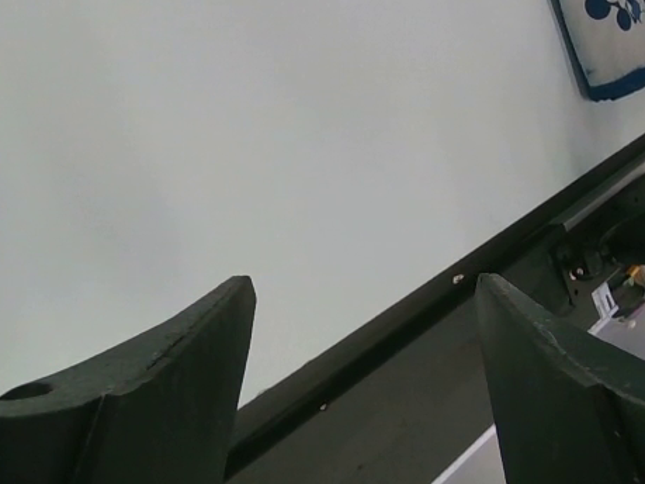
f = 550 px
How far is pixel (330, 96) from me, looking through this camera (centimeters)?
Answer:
The depth is 41.5 centimeters.
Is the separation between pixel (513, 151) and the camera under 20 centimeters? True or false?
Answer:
False
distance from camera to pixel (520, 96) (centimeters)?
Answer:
The camera is 51.5 centimeters from pixel (520, 96).
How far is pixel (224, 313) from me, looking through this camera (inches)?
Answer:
4.8 inches, roughly.
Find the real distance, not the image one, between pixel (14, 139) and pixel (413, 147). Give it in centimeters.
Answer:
I get 28.4 centimeters.
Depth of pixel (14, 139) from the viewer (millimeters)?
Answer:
319 millimeters from the camera.
